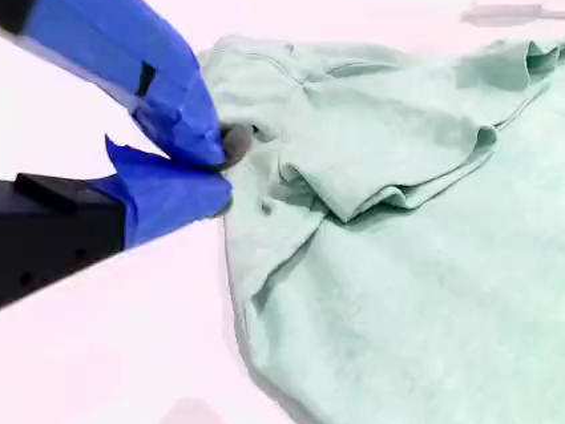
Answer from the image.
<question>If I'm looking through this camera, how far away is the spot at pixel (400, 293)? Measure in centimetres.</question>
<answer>Maybe 6.2cm.</answer>
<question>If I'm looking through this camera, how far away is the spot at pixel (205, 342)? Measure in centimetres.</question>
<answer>Maybe 6.1cm.</answer>
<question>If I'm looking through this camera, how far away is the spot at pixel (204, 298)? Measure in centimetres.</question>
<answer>Maybe 6.8cm.</answer>
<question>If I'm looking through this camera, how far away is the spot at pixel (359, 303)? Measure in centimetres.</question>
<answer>Maybe 6.1cm.</answer>
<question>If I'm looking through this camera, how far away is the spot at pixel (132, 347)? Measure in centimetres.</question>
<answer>Maybe 6.3cm.</answer>
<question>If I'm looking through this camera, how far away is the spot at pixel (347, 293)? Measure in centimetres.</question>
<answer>Maybe 6.3cm.</answer>
